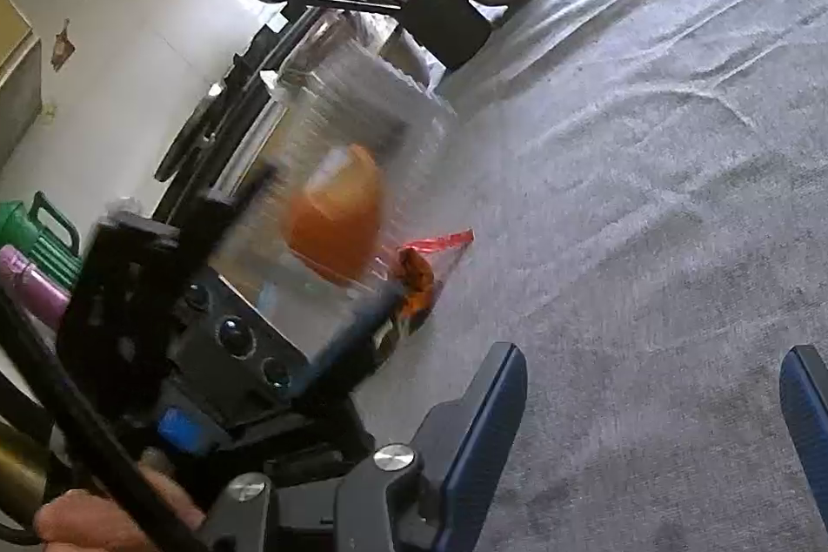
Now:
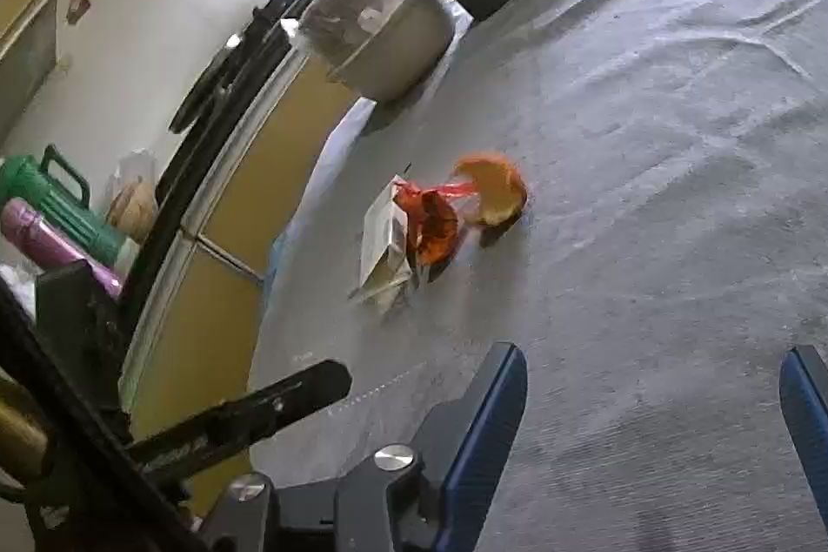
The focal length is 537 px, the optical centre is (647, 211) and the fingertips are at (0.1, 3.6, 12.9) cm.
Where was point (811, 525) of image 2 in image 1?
out of view
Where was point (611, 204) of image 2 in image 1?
[574, 258]
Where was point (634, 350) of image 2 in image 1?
[596, 399]
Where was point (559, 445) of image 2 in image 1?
[532, 487]
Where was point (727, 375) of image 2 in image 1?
[680, 422]
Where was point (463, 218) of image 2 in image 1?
[438, 273]
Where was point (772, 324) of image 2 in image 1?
[720, 373]
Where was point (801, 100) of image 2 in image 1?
[749, 154]
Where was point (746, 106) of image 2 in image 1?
[698, 161]
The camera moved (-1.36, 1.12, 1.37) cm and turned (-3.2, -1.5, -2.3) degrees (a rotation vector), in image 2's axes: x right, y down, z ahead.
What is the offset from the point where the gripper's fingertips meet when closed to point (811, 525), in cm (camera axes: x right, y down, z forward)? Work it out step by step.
In image 1: out of view, so can't triangulate
Depth ≈ 13.4 cm
Right of the camera ≈ 4.8 cm
Down from the camera ≈ 9.3 cm
Offset = (right, down, depth) - fingertips = (4.8, 9.3, 13.4) - (0.1, 3.6, 12.9) = (4.7, 5.7, 0.5) cm
Between the fingers? no
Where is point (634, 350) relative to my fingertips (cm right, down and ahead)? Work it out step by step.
In image 1: (596, 399)
Lens distortion: too large to triangulate
Depth ≈ 20.5 cm
Right of the camera = (x - centre x) * depth / focal length = (634 - 647) * 20.5 / 537 = -0.5 cm
Down from the camera = (y - centre y) * depth / focal length = (350 - 211) * 20.5 / 537 = 5.3 cm
Offset = (right, down, depth) - fingertips = (-0.5, 5.3, 20.5) - (0.1, 3.6, 12.9) = (-0.6, 1.7, 7.6) cm
Between the fingers? no
